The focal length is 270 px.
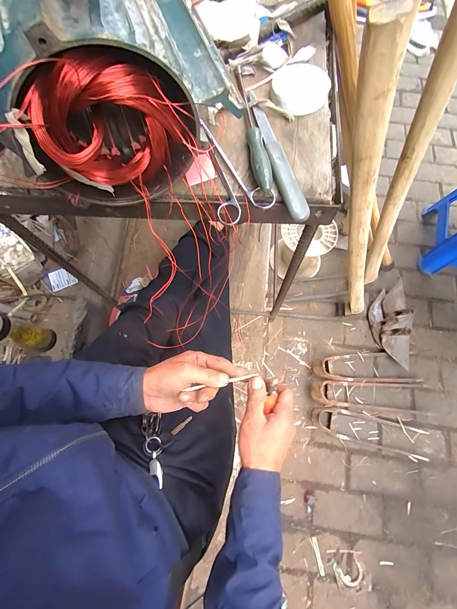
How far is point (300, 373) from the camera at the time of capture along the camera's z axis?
1.063m

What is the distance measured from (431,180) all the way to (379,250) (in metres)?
0.935

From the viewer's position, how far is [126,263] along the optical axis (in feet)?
3.308

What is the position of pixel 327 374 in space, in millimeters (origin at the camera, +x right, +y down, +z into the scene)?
(373, 262, 1013)

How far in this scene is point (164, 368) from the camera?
0.371 m

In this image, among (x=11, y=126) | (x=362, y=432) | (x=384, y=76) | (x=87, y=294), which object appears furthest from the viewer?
(x=362, y=432)

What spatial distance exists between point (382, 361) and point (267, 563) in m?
0.973

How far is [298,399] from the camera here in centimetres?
103.9

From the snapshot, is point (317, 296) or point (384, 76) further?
point (317, 296)

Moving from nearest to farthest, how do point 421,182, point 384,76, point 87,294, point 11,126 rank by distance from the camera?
point 11,126 → point 384,76 → point 87,294 → point 421,182

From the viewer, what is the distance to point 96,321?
84.9 centimetres

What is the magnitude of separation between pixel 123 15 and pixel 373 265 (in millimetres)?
918

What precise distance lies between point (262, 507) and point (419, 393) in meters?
1.028

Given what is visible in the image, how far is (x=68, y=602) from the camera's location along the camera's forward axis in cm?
17.2

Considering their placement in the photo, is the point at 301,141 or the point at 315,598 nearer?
the point at 301,141

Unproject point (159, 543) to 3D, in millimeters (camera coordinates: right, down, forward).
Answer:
(-81, 280, 316)

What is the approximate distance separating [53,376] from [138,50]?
0.363 meters

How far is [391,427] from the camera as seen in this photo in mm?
1014

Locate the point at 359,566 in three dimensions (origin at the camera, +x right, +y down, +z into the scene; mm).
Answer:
(428, 855, 882)

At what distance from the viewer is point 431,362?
1.099 m

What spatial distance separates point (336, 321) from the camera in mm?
1126

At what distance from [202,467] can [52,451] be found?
268 mm
